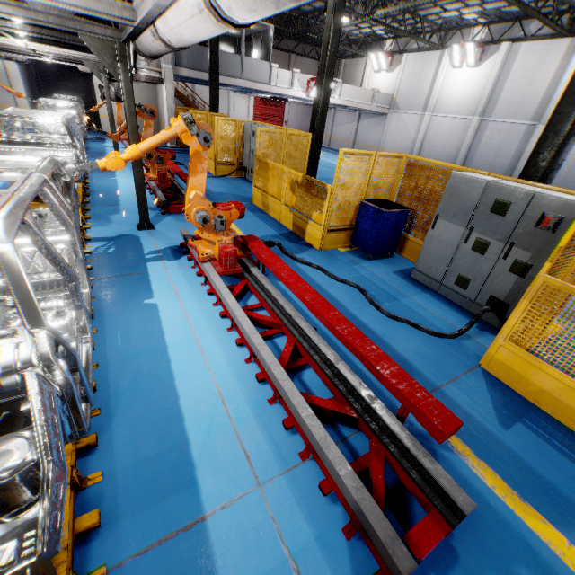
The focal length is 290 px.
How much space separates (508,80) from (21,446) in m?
26.0

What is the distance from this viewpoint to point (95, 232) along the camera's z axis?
6.24 meters

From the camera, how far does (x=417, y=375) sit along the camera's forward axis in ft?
12.4

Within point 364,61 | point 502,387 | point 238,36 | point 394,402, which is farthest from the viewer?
point 364,61

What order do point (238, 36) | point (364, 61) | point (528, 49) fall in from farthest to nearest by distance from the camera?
point (364, 61) → point (238, 36) → point (528, 49)

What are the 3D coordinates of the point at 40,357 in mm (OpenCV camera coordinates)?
(-1500, 424, 1749)

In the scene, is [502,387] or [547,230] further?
[547,230]

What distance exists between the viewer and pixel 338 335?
3.42 meters

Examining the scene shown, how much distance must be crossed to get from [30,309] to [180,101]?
105 feet

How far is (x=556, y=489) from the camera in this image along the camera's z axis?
2.74 m

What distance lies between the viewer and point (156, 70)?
5.36 metres

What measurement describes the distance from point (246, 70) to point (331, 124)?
1571 centimetres

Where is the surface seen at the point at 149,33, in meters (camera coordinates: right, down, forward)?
(-1.78, -3.27, 3.70)

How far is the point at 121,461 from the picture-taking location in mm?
2469

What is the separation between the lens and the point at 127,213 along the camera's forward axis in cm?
743

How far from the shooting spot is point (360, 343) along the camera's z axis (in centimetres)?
325

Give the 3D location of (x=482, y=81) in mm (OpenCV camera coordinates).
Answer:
(12802, -13571, 18922)

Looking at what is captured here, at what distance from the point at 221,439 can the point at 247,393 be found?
1.91ft

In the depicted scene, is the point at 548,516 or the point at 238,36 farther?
the point at 238,36

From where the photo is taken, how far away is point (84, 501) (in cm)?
220

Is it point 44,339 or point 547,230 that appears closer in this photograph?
point 44,339

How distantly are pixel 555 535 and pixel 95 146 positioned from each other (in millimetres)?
19704

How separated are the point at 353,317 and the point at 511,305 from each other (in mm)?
2620
